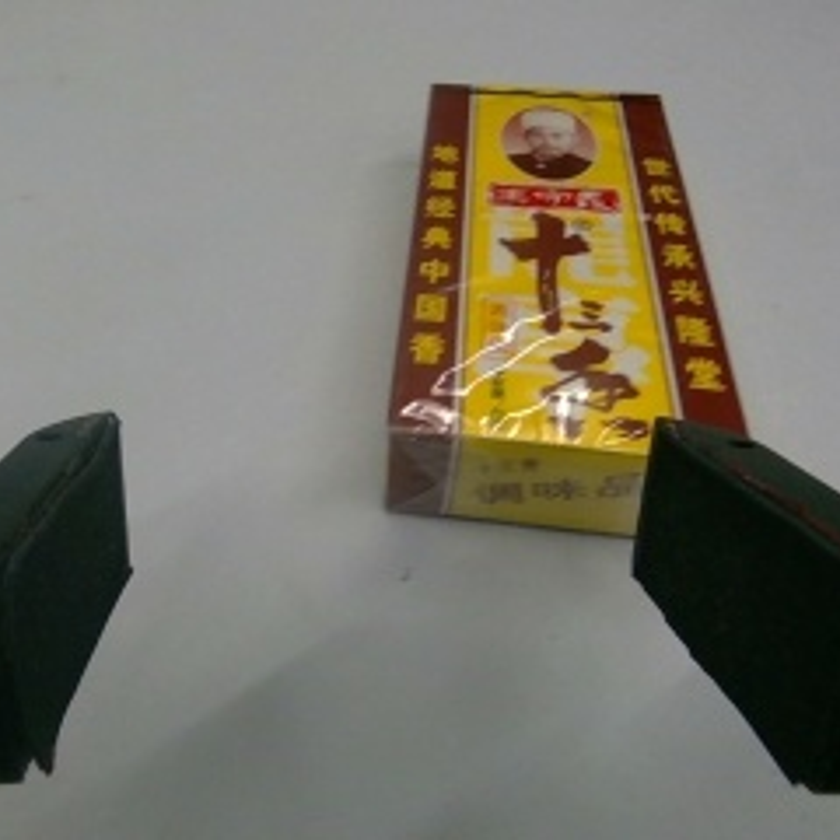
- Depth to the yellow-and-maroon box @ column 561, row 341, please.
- 5.3 inches
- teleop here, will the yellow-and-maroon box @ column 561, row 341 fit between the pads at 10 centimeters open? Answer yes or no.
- yes
